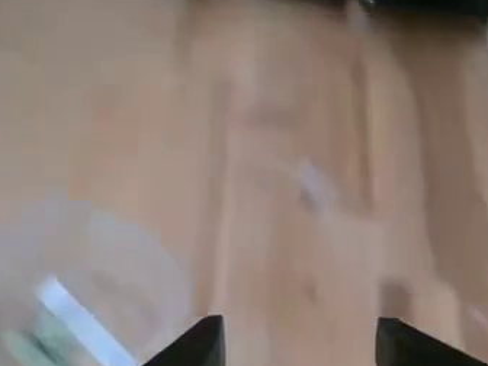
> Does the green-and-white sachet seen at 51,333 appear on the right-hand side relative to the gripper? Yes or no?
no
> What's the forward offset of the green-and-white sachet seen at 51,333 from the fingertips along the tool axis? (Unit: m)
0.104 m or so.
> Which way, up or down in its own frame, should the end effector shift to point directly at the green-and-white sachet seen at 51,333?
Move down.
